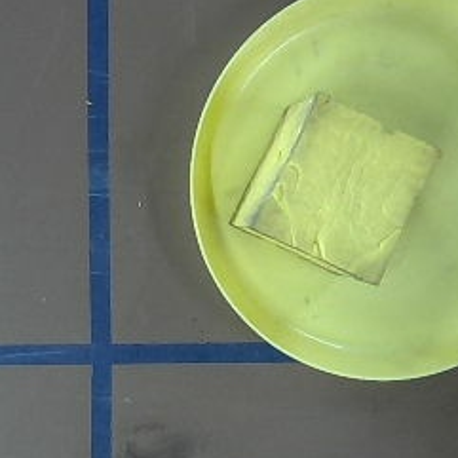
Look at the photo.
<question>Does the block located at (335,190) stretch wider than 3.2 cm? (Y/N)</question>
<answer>Y</answer>
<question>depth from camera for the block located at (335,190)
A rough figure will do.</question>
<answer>Looks like 0.37 m.</answer>
